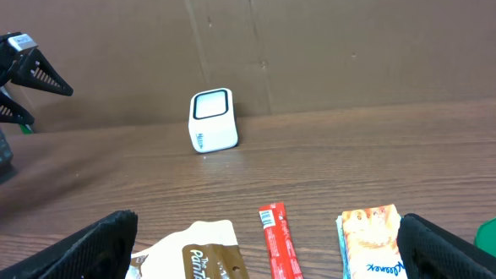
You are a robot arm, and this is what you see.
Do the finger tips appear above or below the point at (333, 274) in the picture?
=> Above.
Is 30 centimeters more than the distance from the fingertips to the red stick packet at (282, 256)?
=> Yes.
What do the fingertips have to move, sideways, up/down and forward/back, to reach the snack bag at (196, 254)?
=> 7.6 centimeters to the left, then 17.0 centimeters down, then 13.2 centimeters forward.
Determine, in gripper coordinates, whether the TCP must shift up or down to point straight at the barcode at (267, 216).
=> Down.
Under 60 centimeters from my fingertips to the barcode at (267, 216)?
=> Yes.
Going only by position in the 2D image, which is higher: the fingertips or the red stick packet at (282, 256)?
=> The fingertips.
